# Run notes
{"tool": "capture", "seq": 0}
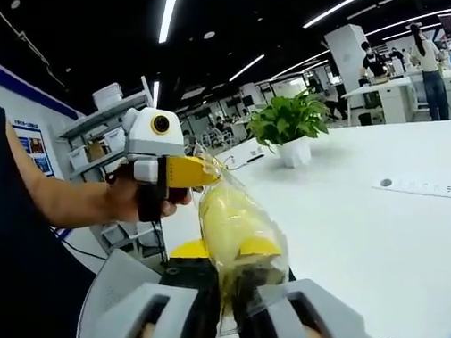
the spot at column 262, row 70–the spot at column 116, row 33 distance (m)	4.39
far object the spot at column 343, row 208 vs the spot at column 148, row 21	spot at column 148, row 21
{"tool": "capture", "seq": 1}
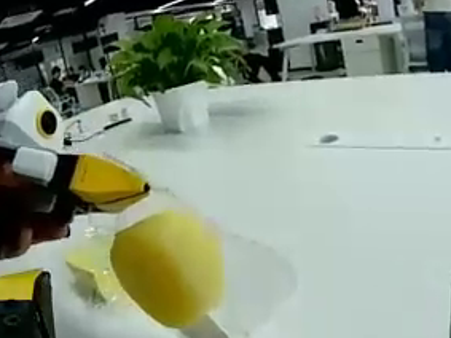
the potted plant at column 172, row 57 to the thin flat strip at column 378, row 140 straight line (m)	0.53
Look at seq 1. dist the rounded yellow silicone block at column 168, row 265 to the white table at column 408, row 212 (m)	0.31
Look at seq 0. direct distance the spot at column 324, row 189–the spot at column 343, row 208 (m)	0.13
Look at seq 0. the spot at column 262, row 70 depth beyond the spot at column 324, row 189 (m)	4.55
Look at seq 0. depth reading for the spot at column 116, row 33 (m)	1.81
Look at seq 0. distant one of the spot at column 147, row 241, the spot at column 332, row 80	spot at column 332, row 80
